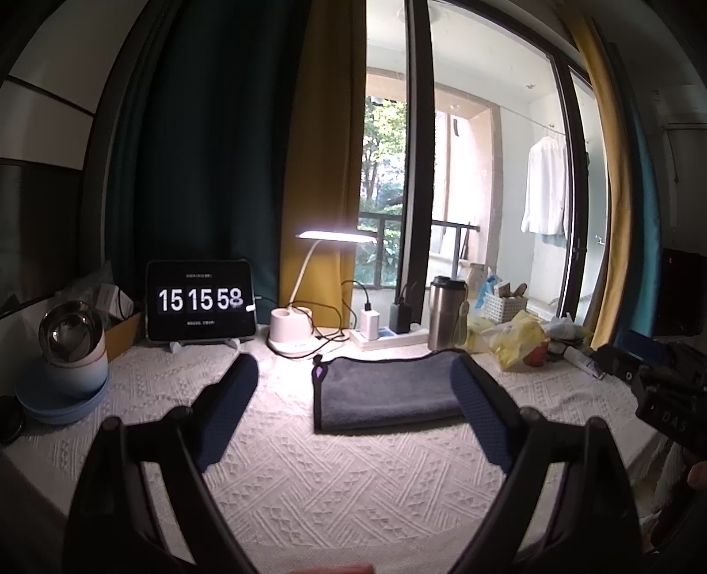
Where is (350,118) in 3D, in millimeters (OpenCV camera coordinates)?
(-1, -362, 505)

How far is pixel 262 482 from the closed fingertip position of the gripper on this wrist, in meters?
0.21

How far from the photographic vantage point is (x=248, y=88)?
0.45 meters

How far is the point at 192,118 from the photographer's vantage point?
1.488ft

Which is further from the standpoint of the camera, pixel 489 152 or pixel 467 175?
pixel 467 175

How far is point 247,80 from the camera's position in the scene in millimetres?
443

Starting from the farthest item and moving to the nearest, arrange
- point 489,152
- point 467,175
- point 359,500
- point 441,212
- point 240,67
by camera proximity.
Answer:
point 441,212
point 467,175
point 489,152
point 240,67
point 359,500

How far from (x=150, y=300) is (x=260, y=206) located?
0.32 meters

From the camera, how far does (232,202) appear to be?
542 mm

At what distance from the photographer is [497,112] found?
195.6cm

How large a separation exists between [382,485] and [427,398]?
18.0 centimetres

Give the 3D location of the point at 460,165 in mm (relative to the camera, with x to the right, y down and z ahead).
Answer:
(1162, -1283, 2519)

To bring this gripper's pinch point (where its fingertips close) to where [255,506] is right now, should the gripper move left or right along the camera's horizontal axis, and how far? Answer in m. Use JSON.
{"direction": "left", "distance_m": 0.091}

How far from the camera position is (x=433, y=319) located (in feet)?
1.89

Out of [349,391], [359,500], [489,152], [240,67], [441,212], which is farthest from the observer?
[441,212]

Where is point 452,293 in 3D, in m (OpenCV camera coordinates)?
(0.213, 0.017, 0.541)

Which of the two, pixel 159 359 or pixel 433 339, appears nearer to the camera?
pixel 159 359

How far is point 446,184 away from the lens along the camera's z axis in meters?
2.78

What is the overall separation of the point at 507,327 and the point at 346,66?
2.187 feet

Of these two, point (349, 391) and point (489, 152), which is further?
point (489, 152)

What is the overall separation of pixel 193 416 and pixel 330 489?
227 millimetres

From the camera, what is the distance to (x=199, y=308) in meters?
0.51

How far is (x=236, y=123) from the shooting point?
0.48m

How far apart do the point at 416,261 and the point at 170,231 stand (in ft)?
2.16

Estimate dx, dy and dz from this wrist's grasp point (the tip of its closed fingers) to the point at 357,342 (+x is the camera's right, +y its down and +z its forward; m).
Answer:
(0.014, 0.090, 0.454)

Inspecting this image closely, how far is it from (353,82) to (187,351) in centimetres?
66.8

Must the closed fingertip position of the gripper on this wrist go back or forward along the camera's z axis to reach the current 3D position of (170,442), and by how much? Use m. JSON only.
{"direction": "back", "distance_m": 0.075}
